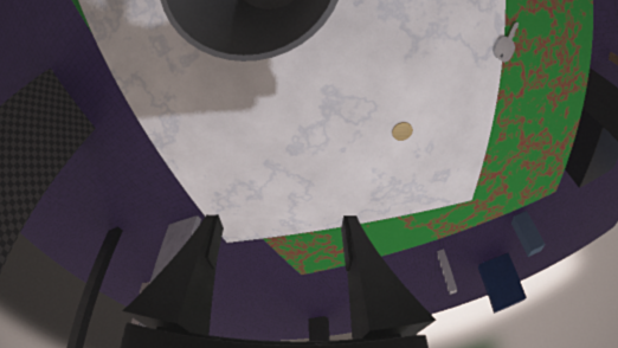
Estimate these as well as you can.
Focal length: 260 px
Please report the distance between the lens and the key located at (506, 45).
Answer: 6.6 inches
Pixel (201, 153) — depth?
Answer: 10.0 inches
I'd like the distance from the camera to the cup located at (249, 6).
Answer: 6.1 inches
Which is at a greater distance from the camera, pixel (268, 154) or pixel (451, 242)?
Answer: pixel (451, 242)
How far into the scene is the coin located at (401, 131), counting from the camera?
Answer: 9.4 inches
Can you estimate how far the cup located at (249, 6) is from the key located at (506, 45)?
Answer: 8.8 inches
